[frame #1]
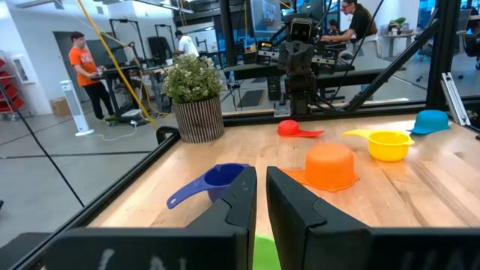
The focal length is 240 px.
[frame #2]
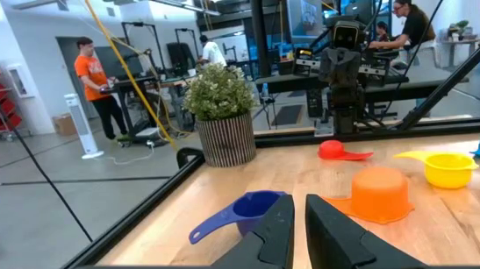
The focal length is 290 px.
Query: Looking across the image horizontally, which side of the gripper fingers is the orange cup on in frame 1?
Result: Right
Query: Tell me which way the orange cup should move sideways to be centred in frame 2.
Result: Left
